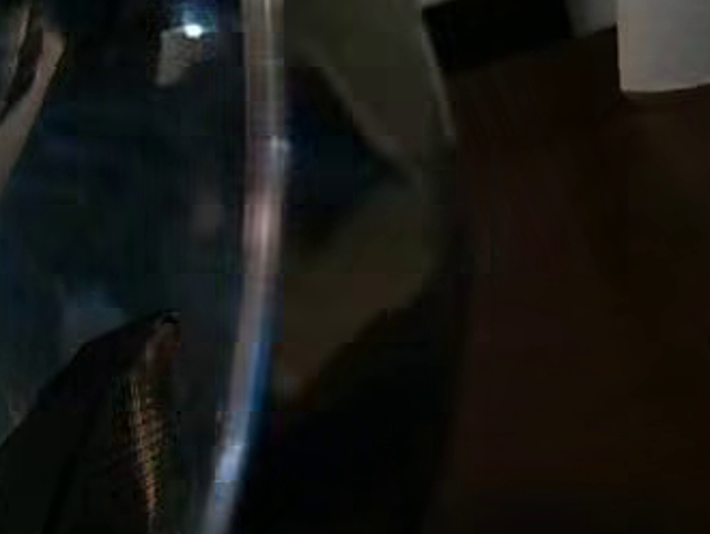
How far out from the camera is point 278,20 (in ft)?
0.255

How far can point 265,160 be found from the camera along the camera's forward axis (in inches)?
3.08

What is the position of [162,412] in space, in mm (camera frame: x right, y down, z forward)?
(-20, 15, 89)

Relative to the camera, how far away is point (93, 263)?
176 mm

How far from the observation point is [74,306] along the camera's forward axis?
178mm

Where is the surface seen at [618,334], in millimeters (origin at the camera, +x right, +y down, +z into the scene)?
(87, 22, 291)

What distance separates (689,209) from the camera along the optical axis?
33.3 centimetres

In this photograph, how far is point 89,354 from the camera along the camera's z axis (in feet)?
0.308

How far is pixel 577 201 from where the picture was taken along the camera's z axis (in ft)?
1.205

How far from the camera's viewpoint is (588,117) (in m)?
0.421

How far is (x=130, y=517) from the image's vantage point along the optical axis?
82 millimetres

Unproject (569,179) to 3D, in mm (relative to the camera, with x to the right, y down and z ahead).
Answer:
(93, -38, 382)
